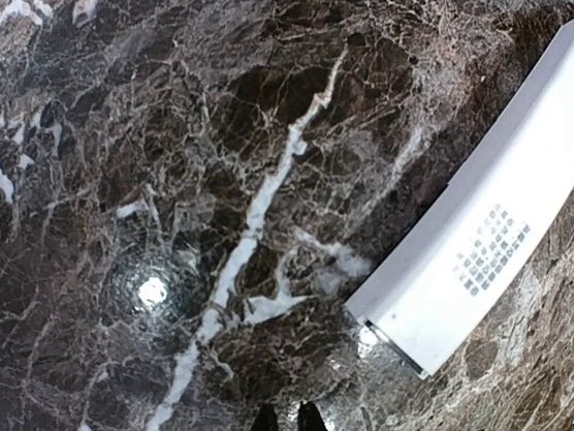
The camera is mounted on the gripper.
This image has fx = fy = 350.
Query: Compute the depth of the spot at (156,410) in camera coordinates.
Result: 0.110 m
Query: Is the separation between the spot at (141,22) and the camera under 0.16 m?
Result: Yes
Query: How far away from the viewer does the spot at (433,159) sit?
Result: 0.109 m
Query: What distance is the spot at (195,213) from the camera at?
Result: 0.108 m
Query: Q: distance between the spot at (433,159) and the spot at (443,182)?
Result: 0.008 m
